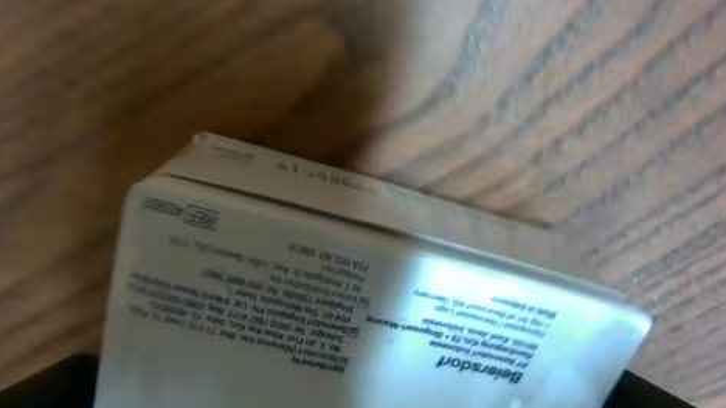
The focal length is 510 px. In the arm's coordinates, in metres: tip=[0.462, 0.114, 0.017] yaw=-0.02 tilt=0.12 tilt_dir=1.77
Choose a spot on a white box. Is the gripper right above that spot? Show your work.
White box: pixel (363, 335)
Where the gripper would land: (340, 383)
Offset right in the image ≈ 0.004 m
Offset up in the image ≈ 0.020 m
Image right, in the arm's axes = (cos(yaw), sin(yaw)) = (cos(-0.02), sin(-0.02)) = (1.000, -0.020)
Image up, in the arm's axes = (-sin(yaw), cos(yaw)) = (0.020, 1.000)
Move = offset right × image right + offset up × image up = 0.004 × (1.000, -0.020) + 0.020 × (0.020, 1.000) = (0.004, 0.020) m
Target = tip + move = (0.462, 0.114) + (0.004, 0.020) = (0.466, 0.134) m
Distance to move = √(0.004² + 0.020²) = 0.02040 m
Lined up (within 0.02 m)? 0.02040 ≥ 0.02, so no
